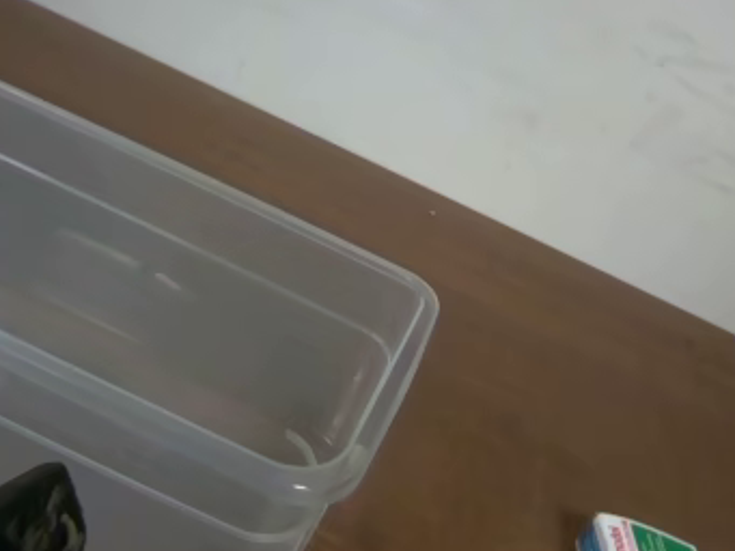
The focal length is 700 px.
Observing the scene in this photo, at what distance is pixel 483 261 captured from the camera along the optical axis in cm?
55.9

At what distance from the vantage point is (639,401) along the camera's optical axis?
18.39 inches

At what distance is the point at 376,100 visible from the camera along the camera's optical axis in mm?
626

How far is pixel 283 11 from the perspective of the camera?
0.622 m

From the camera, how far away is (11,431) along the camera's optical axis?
0.218m

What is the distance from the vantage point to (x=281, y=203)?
0.528 meters

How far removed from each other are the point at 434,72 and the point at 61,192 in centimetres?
36.2

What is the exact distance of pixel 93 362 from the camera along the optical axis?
337 mm

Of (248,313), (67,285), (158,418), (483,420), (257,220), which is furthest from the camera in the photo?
(483,420)

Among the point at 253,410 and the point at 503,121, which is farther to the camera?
the point at 503,121

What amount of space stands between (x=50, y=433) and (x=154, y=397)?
119mm

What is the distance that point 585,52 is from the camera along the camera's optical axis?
552 mm

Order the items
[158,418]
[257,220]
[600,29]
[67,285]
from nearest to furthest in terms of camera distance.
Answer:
[158,418] → [257,220] → [67,285] → [600,29]

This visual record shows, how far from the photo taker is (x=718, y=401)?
504mm

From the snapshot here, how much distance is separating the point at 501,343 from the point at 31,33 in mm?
502

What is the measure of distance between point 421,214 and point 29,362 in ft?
1.396

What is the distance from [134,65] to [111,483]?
524 millimetres

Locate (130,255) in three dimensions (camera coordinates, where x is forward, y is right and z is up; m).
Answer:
(0.333, -0.109, 0.010)

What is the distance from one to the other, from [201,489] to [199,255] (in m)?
0.137

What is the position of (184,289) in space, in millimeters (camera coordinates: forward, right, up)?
(331, -84, -6)

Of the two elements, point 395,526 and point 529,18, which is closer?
point 395,526

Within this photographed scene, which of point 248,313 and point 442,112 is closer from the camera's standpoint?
point 248,313

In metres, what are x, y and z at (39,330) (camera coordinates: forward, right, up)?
(0.343, -0.154, -0.026)
